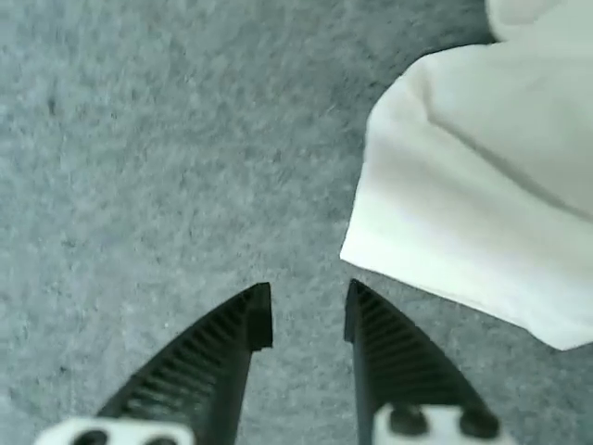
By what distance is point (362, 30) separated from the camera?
0.19 metres

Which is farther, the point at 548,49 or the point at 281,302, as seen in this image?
the point at 281,302

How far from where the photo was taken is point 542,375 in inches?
7.68

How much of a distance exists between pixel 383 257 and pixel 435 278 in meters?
0.03

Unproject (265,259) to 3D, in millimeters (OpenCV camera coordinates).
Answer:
(-15, 19, 217)

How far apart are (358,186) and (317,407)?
0.12 metres

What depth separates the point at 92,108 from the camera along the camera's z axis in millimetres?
225

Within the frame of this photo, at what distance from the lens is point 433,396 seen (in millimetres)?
83

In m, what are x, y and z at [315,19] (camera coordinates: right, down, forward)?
(0.009, -0.093, 0.192)

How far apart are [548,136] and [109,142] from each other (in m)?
0.21

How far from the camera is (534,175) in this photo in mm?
183

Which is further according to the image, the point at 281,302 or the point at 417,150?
the point at 281,302

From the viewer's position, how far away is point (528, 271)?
0.617 feet

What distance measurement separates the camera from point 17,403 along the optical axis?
0.27 meters

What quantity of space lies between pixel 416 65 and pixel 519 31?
0.04 m

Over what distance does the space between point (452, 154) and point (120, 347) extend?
21.0 cm

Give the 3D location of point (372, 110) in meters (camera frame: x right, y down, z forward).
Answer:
(0.036, -0.052, 0.194)

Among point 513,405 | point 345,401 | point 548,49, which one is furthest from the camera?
point 345,401

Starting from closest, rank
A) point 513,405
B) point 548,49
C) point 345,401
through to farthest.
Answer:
point 548,49 → point 513,405 → point 345,401

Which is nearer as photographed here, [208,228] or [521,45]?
[521,45]

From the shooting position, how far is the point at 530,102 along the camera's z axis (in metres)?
0.18

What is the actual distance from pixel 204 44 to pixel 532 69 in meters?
0.15

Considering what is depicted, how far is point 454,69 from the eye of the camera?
183mm
